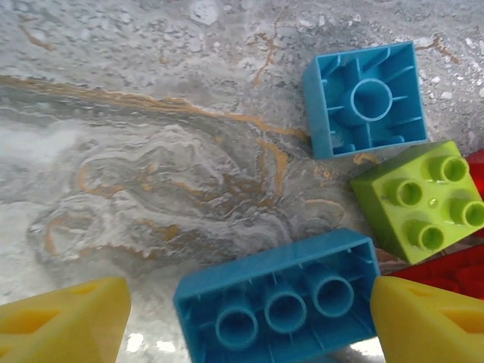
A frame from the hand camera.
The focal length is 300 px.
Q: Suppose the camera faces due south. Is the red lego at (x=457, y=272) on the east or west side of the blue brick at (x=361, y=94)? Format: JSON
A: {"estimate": "west"}
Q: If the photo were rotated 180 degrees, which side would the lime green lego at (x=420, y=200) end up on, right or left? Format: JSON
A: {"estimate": "left"}
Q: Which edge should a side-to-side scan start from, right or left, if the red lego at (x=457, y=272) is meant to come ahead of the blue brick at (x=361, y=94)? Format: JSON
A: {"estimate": "right"}
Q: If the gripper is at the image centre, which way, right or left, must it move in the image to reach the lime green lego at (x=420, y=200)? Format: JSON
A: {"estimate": "right"}
